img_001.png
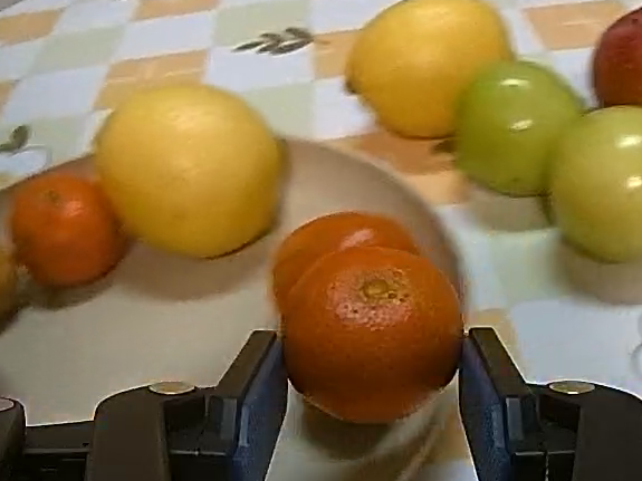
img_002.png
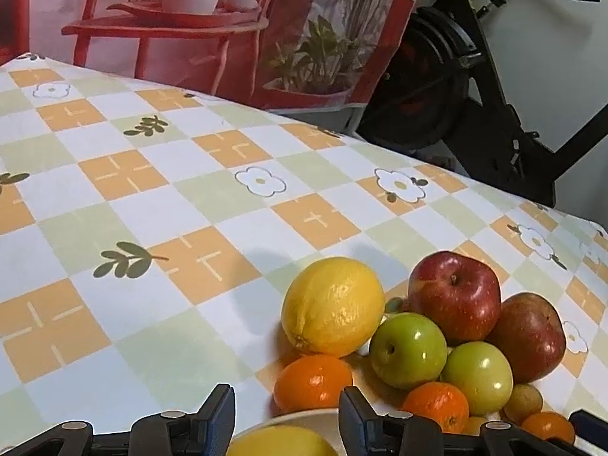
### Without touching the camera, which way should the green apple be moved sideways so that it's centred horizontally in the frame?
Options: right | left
left

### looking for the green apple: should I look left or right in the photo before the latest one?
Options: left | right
right

